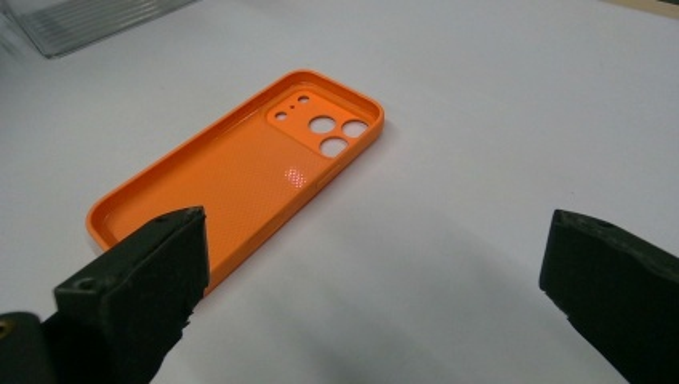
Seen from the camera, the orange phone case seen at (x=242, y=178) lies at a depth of 18.5 centimetres.
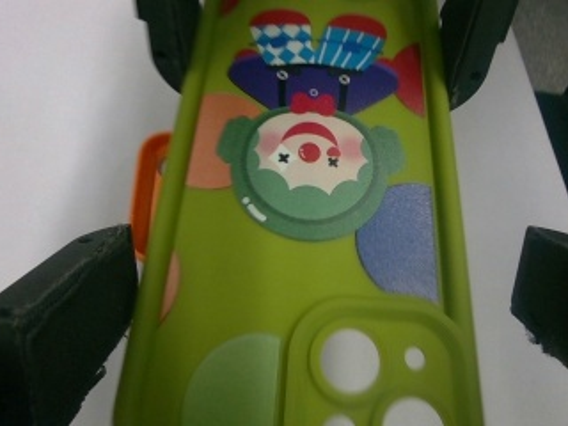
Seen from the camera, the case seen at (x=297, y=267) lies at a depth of 8.4 centimetres.
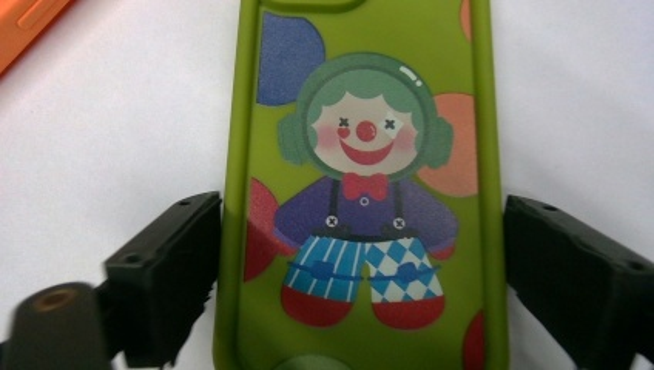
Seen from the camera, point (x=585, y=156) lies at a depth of 9.8 centimetres.
